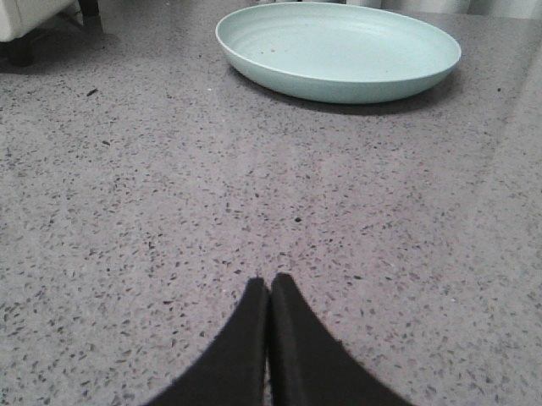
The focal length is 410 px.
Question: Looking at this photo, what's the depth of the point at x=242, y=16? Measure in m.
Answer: I'd say 0.388m.

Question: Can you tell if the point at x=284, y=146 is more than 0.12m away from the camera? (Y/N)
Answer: Y

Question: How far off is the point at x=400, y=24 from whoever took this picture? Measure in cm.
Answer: About 40.2cm from the camera.

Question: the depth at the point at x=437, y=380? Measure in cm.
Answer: About 14.4cm from the camera.

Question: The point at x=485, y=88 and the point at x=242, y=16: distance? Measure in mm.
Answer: I'd say 222mm.

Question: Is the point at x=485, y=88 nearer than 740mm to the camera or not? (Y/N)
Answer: Y

